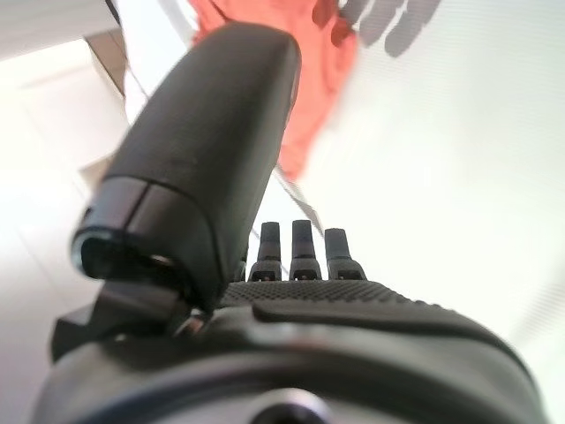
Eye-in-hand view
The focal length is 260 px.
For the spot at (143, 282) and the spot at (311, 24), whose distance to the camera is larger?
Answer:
The spot at (311, 24)
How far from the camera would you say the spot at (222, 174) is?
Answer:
Approx. 6 centimetres
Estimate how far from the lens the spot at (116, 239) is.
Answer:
Approx. 5 centimetres
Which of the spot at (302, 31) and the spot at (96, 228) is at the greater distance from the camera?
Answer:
The spot at (302, 31)
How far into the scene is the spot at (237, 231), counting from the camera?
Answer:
Approx. 6 centimetres
